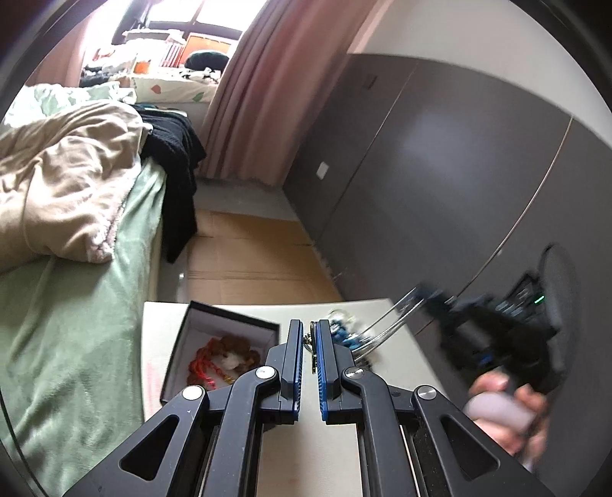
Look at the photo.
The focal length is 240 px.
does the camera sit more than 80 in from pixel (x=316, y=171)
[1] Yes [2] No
[2] No
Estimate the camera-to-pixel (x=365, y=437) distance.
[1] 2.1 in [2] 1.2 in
[1] 2.1 in
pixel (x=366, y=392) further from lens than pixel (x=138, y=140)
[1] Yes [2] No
[2] No
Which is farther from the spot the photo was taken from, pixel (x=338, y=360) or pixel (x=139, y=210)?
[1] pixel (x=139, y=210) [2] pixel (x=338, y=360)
[1] pixel (x=139, y=210)
